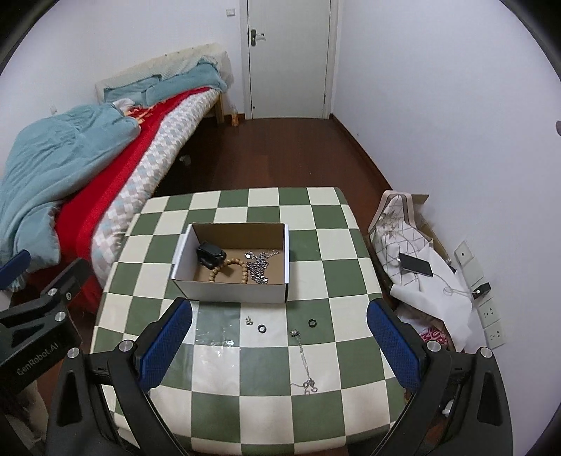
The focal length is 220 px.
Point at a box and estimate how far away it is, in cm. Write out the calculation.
Pixel: (236, 239)
Edge pixels: (230, 223), (230, 301)
Apparent size = 301 - 223 = 78 px
True size ≈ 13.8 cm
Distance = focal length × true size / apparent size = 220 × 13.8 / 78 = 38.9 cm
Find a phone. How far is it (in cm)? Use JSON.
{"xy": [410, 263], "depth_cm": 68.4}
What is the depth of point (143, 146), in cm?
70.8
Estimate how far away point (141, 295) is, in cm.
35.4
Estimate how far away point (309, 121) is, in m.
2.093
